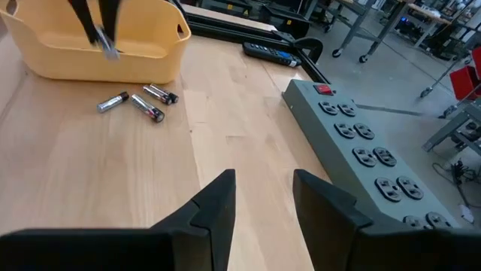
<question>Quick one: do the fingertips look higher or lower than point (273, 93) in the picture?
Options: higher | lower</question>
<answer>lower</answer>
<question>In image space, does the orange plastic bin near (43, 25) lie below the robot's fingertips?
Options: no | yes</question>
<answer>no</answer>
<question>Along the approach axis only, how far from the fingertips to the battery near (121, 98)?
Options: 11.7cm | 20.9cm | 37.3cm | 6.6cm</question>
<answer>20.9cm</answer>
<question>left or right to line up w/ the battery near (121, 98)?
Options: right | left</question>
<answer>left</answer>
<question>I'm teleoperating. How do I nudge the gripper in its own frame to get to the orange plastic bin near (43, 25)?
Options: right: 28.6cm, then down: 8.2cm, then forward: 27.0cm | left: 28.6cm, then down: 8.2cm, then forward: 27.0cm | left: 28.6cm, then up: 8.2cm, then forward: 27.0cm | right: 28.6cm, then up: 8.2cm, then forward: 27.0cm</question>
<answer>left: 28.6cm, then up: 8.2cm, then forward: 27.0cm</answer>
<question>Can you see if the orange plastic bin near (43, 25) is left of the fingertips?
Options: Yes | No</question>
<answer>Yes</answer>
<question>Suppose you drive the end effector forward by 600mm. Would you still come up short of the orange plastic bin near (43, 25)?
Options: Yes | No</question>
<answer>No</answer>
